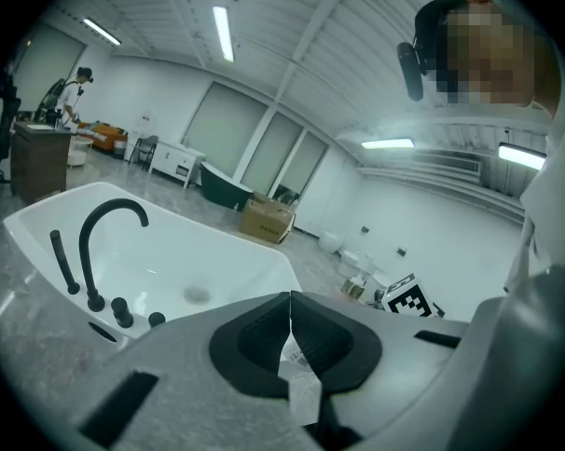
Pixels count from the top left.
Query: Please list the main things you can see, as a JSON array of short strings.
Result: ["white bathtub", "black faucet", "dark green tub", "cardboard box", "white cabinet", "dark counter", "chair", "black-and-white marker", "ceiling lights", "two people", "gripper jaws"]
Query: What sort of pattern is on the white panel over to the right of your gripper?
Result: A blocky black-and-white marker pattern
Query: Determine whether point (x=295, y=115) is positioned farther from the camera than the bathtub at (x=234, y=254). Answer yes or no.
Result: yes
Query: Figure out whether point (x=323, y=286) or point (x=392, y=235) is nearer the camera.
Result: point (x=323, y=286)
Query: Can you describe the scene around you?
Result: I'm in a bright, white-walled room with strip lights on the ceiling, and a white bathtub with black fittings is close in front of my gripper. Further back there are a dark green tub, a cardboard box, a white cabinet and a person standing by a dark counter. Another person, whose face is blurred out, is close by at the upper right.
